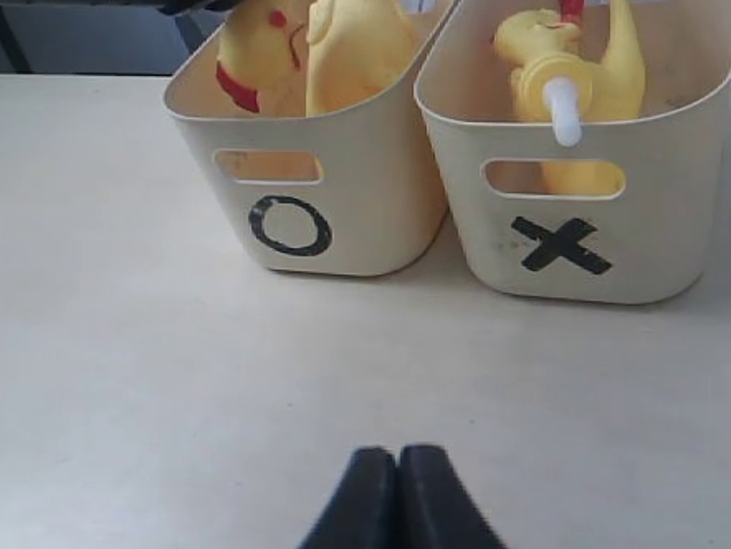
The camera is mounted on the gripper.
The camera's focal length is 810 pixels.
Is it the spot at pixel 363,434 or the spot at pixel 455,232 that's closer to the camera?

The spot at pixel 363,434.

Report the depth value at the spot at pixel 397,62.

0.584 m.

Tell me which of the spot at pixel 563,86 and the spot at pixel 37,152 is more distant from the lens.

The spot at pixel 37,152.

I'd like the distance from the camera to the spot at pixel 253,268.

0.640 m.

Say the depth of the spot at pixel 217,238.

0.682 m.

